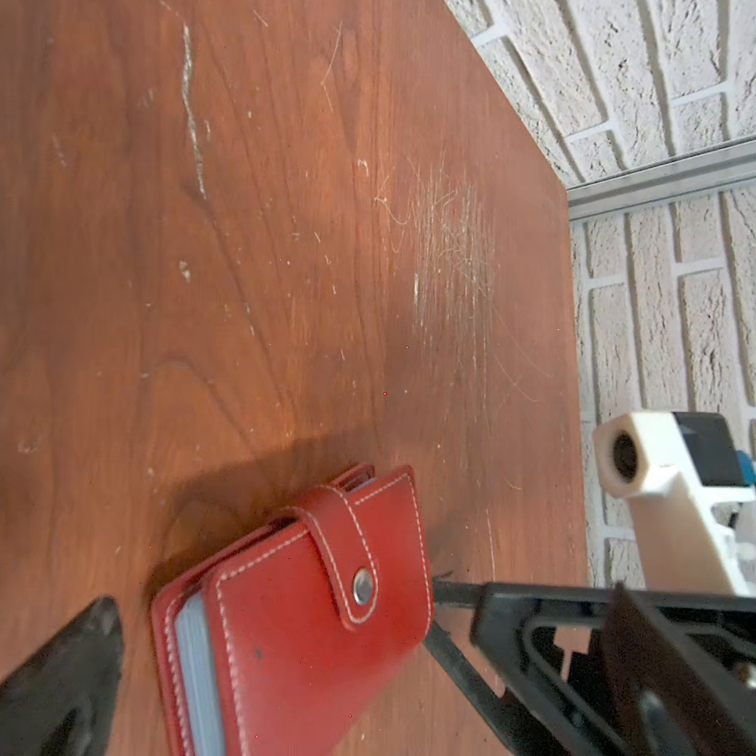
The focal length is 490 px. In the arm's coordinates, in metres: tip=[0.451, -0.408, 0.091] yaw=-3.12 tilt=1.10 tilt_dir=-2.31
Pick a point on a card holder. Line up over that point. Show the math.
Card holder: pixel (302, 620)
Spot straight below the gripper: (194, 584)
Error right in the image ≈ 0.034 m
Error up in the image ≈ -0.015 m
Image right, in the arm's axes = (cos(yaw), sin(yaw)) = (cos(-3.12), sin(-3.12)) = (-1.000, -0.022)
Image up, in the arm's axes = (-sin(yaw), cos(yaw)) = (0.022, -1.000)
Move = error right × image right + error up × image up = 0.034 × (-1.000, -0.022) + (-0.015) × (0.022, -1.000) = (-0.034, 0.014) m
New position = tip + move = (0.451, -0.408) + (-0.034, 0.014) = (0.417, -0.394) m
Length of the move = √((-0.034)² + 0.014²) = 0.037 m
Lined up before the move (within 0.02 m)? 0.037 ≥ 0.02, so no
